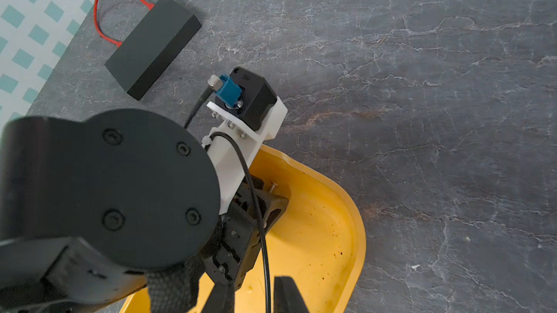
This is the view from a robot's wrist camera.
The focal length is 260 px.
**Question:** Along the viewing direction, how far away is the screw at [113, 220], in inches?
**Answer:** 3.3 inches

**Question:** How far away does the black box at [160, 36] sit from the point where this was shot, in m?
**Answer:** 0.426 meters

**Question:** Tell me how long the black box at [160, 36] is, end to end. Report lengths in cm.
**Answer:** 15.8 centimeters

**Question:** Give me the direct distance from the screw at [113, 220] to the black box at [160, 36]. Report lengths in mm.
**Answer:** 408 millimeters

